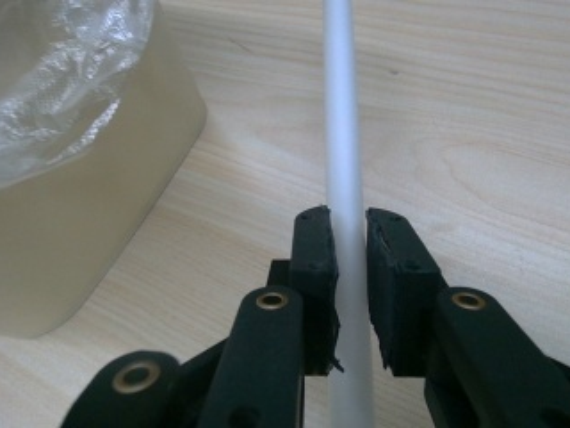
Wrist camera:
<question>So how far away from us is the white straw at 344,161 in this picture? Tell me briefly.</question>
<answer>That's 11.3cm.</answer>
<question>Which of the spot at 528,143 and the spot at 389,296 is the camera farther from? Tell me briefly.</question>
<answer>The spot at 528,143.</answer>
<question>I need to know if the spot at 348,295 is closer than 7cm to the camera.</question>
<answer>No</answer>
